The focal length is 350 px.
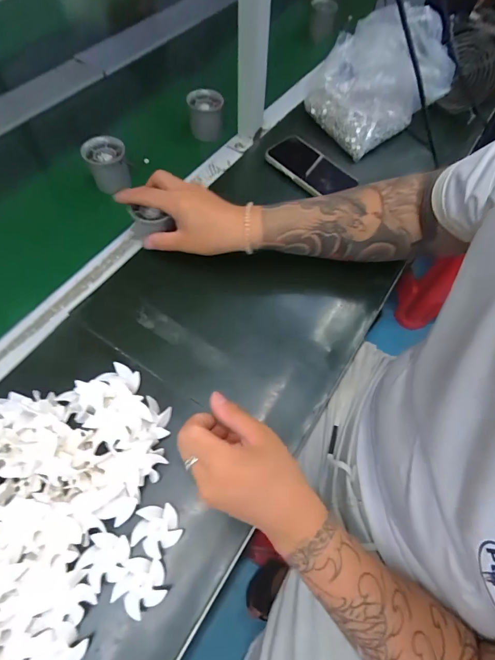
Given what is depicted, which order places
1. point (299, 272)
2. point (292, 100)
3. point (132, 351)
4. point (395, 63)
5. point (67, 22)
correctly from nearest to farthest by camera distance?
point (132, 351), point (299, 272), point (395, 63), point (292, 100), point (67, 22)

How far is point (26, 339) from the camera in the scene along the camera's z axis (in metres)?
0.400

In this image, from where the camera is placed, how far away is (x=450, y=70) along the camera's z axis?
0.573 metres

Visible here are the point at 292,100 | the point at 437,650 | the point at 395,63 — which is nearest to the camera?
the point at 437,650

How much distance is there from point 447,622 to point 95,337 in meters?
0.439

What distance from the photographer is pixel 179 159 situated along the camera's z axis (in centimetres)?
61.0

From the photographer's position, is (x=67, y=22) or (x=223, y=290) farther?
(x=67, y=22)

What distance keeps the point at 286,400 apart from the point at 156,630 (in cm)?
23.5

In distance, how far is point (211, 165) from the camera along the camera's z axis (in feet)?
1.810

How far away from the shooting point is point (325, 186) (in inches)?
21.39

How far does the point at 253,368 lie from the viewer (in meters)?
0.408

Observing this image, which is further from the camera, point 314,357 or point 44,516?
point 314,357

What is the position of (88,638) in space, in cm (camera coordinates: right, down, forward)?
(-12.9, 25.0, 27.5)

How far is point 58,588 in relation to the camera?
0.923ft

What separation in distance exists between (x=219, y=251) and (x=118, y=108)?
452mm

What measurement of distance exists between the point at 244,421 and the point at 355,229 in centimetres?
25.8

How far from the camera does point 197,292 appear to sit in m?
0.436

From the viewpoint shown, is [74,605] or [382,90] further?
[382,90]

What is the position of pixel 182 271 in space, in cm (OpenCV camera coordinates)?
(-8.1, -7.3, 44.6)

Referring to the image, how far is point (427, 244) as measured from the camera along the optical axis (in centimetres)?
42.4

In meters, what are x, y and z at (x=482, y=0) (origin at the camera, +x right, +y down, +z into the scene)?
(0.455, -0.636, 0.707)

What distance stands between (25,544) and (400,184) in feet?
1.668

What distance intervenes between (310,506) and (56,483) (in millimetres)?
224
